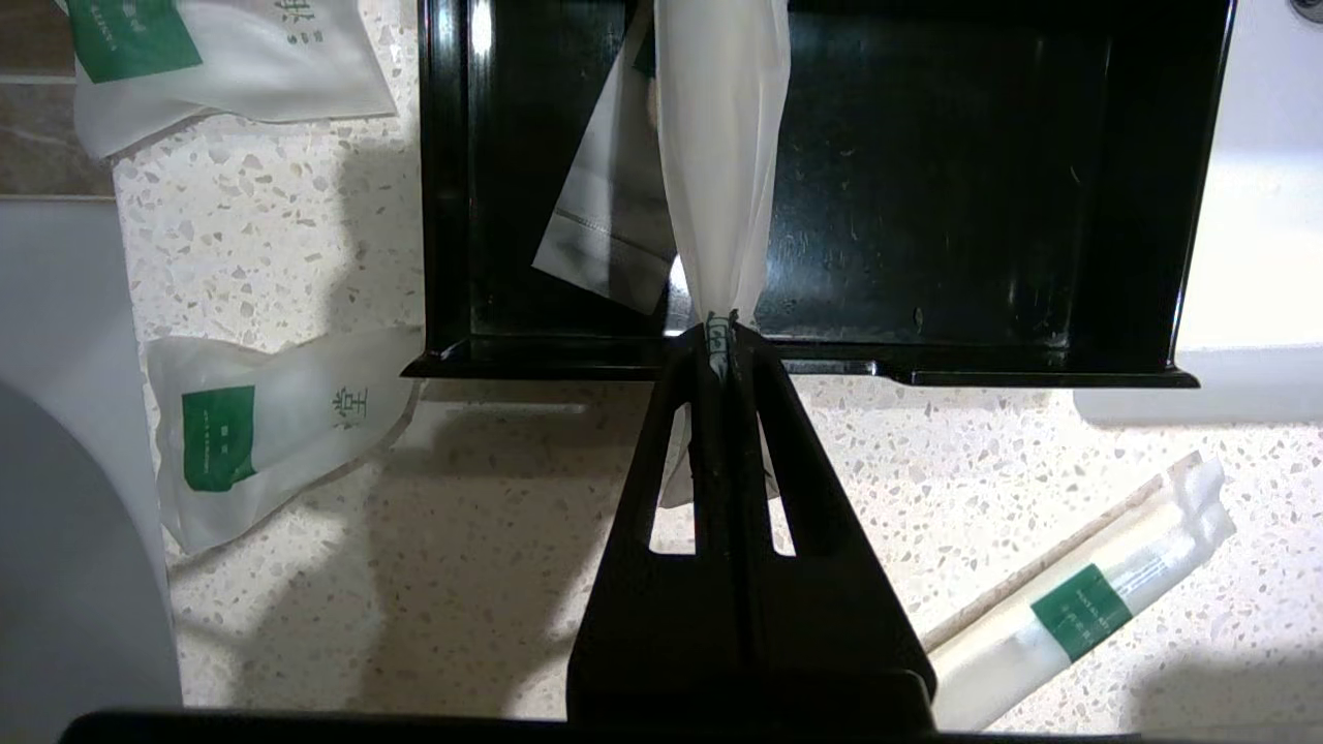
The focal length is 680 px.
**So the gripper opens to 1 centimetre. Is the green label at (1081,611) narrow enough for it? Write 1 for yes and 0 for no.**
0

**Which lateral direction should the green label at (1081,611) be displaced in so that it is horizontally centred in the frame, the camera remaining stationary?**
left

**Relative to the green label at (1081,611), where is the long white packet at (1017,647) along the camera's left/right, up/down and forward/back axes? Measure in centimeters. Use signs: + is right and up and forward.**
[-2.3, -1.3, 0.0]

